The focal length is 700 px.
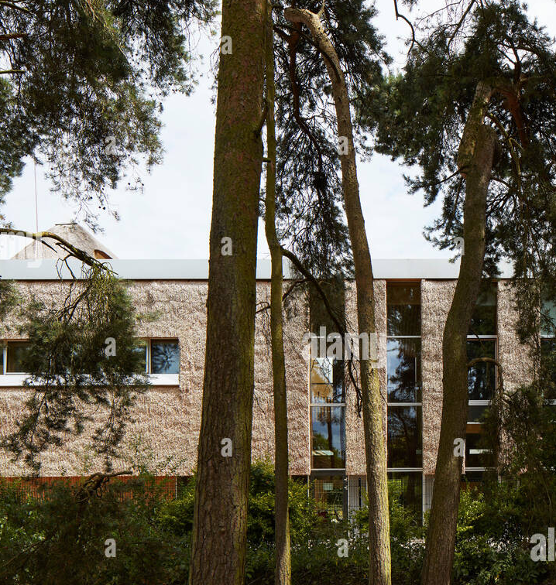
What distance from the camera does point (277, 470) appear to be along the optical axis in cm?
971

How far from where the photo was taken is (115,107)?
38.2ft

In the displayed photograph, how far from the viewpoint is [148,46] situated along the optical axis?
11329 mm

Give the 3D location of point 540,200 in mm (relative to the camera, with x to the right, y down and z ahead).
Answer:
(4148, -1445, 11043)

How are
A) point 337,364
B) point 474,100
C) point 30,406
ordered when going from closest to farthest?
point 474,100
point 30,406
point 337,364

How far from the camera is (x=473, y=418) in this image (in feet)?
63.9

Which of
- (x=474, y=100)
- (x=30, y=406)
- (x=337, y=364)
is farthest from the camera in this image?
(x=337, y=364)

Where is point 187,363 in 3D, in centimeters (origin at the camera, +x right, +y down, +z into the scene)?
(-262, 209, 2066)

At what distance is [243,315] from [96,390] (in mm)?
7314

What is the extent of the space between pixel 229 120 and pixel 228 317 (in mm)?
1651

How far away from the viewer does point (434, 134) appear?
1101 cm

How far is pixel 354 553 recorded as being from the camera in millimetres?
12442

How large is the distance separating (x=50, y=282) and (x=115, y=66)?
11.8m

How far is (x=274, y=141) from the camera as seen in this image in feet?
32.7

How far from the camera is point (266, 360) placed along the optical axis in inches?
805

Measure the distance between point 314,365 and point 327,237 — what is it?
29.8 ft

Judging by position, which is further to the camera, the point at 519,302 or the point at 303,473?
the point at 303,473

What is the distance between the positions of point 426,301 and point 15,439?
12.3 metres

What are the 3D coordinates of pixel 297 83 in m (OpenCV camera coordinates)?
(0.33, -3.14, 11.25)

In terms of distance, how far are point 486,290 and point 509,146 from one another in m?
2.73

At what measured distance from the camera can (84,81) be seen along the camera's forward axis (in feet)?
37.3

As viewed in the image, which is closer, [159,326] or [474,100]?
[474,100]
